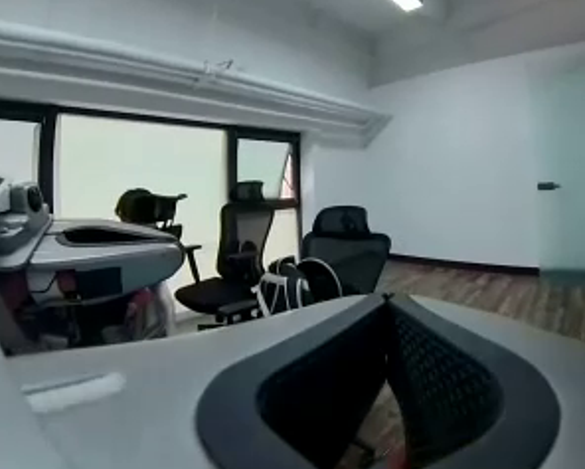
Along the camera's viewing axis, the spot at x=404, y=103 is 3.13 m out.
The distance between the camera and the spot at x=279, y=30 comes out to 2.64 m.
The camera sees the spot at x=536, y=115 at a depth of 1.98 m.
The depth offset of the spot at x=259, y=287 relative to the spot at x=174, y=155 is -1.41 m.
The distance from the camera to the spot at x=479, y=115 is 2.44 m.
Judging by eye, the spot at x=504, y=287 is 2.37 m from the camera.
